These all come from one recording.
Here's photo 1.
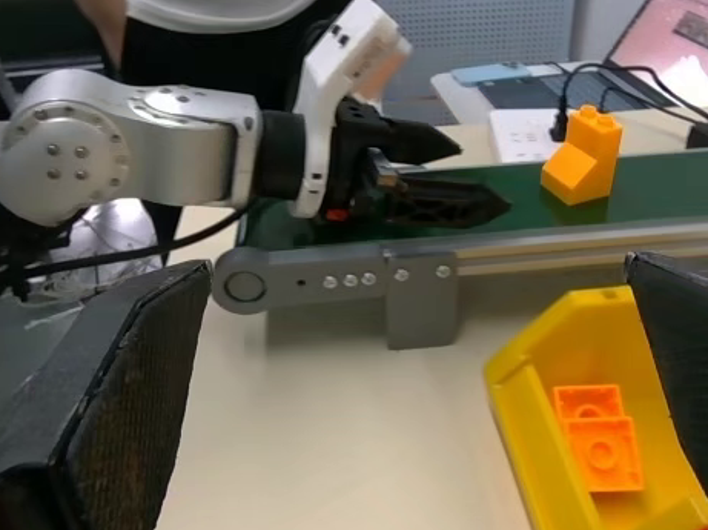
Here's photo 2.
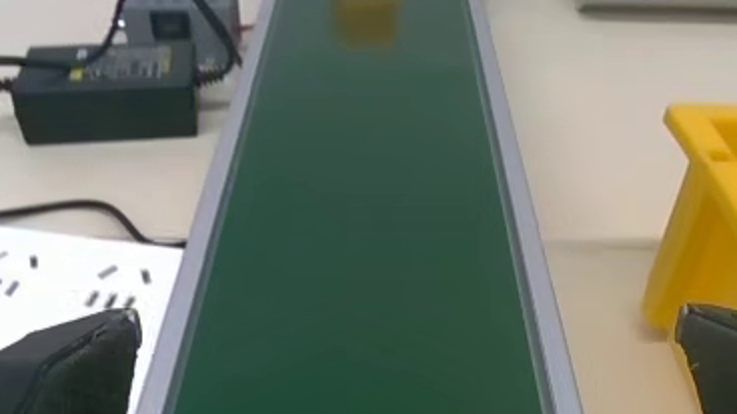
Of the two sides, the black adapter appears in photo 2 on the left.
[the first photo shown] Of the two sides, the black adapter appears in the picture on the right.
